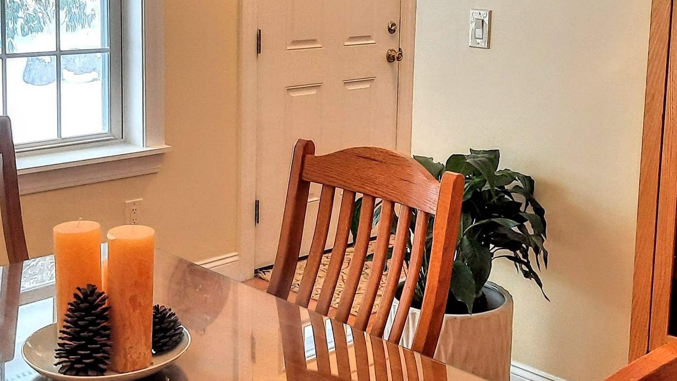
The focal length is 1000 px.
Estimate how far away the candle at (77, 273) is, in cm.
163.4
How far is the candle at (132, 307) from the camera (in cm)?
161.5
